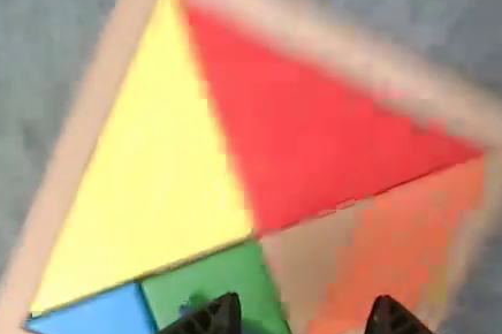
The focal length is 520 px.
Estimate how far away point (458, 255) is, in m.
0.153
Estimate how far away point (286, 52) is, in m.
0.145
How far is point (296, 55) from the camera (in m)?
0.145
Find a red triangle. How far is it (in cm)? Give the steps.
Location: (314, 146)
Opposite edges: (256, 221), (331, 76)
Apparent size = √((331 - 256)² + (221 - 76)²) = 163 px
True size ≈ 4.6 cm
Distance = focal length · true size / apparent size = 520 · 4.6 / 163 = 14.7 cm
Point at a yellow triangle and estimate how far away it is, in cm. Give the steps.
Location: (159, 202)
Opposite edges: (97, 146), (244, 207)
Apparent size = √((244 - 97)² + (207 - 146)²) = 159 px
True size ≈ 4.5 cm
Distance = focal length · true size / apparent size = 520 · 4.5 / 159 = 14.7 cm
